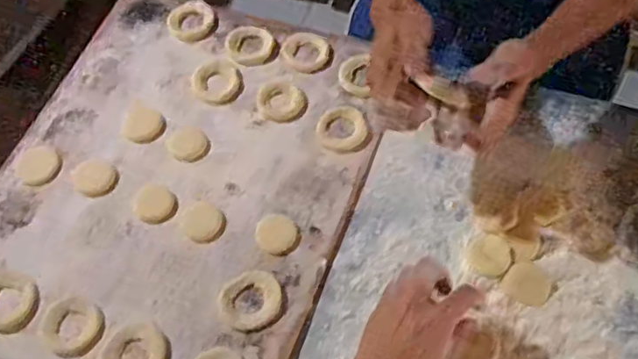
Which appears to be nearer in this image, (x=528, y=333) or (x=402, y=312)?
(x=402, y=312)

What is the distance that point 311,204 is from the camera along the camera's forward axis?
2.269 ft

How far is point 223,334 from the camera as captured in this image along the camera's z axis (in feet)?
2.037

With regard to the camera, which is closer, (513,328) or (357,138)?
(513,328)

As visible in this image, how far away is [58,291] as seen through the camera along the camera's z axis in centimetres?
66.2

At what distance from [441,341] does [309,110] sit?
35.7 cm

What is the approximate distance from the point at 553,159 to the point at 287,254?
32.7cm

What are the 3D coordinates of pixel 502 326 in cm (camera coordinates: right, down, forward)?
(18.3, 14.8, 60.1)

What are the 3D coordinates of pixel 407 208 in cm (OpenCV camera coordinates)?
(10.0, 3.3, 69.1)

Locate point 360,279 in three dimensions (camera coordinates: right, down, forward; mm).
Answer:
(45, 109, 652)

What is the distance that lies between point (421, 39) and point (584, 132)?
0.974 ft

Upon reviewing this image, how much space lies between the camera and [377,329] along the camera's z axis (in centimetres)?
52.0

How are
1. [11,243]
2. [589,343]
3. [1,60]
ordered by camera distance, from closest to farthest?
[589,343], [11,243], [1,60]

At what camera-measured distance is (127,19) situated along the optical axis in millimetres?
860

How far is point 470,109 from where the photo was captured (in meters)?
0.576

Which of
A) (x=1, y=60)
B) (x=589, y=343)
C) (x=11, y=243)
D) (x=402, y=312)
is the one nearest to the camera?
(x=402, y=312)

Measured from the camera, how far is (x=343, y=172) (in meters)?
0.714

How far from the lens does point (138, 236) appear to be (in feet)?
2.258

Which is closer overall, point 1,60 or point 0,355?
point 0,355

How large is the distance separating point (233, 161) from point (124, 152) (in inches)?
5.49

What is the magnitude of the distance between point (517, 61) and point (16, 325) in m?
0.587

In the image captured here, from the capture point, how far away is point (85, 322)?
64.4 cm

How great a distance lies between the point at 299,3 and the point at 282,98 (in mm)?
1456
